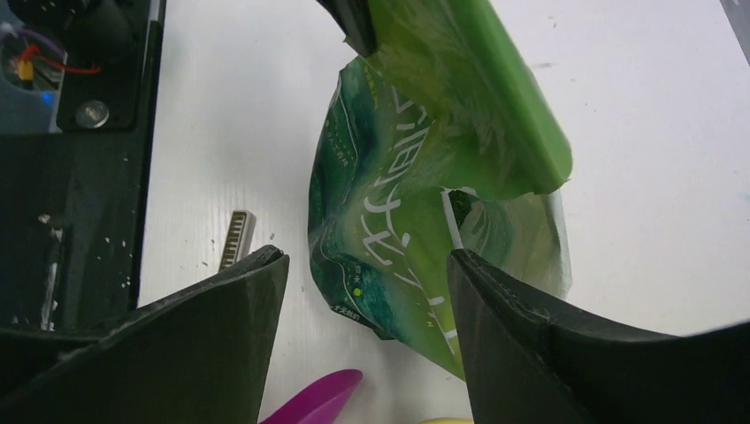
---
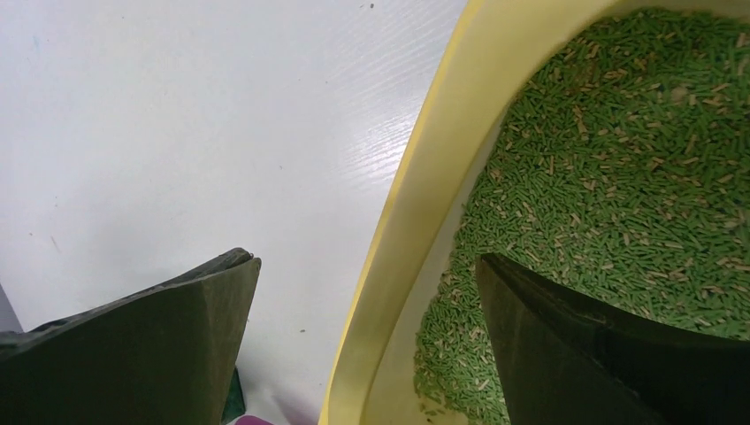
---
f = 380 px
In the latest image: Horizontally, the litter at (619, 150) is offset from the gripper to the right.
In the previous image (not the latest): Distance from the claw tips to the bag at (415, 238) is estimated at 1.0 in.
